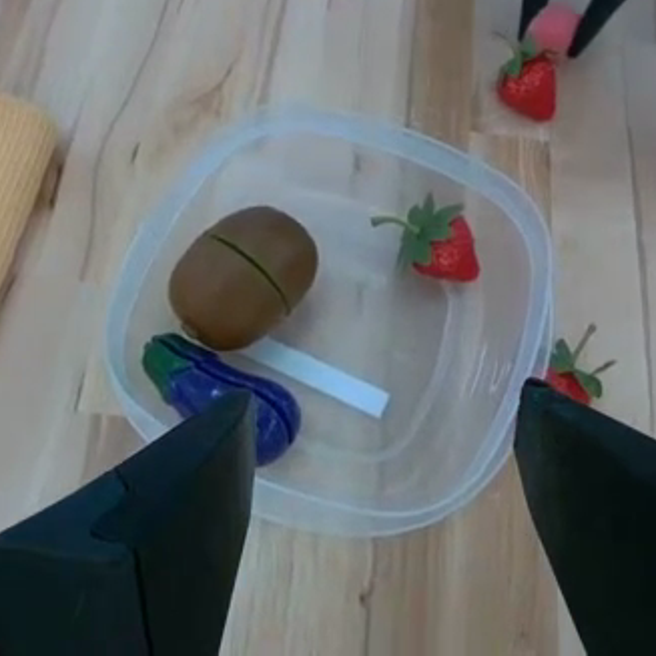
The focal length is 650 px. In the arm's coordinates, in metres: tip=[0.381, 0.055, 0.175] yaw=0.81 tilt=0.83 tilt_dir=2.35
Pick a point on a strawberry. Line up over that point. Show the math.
Strawberry: pixel (446, 243)
Going straight down, the gripper lands at: (340, 533)
Gap right in the picture ≈ 0.049 m
Gap up in the picture ≈ 0.124 m
Picture right, in the arm's axes = (cos(yaw), sin(yaw)) = (cos(0.81), sin(0.81)) = (0.689, 0.724)
Picture up, in the arm's axes = (-sin(yaw), cos(yaw)) = (-0.724, 0.689)
Move = gap right × picture right + gap up × picture up = 0.049 × (0.689, 0.724) + 0.124 × (-0.724, 0.689) = (-0.056, 0.121) m
Target = tip + move = (0.381, 0.055) + (-0.056, 0.121) = (0.325, 0.176) m
Distance to move = √((-0.056)² + 0.121²) = 0.133 m
Already lined up (within 0.02 m)? 0.133 ≥ 0.02, so no
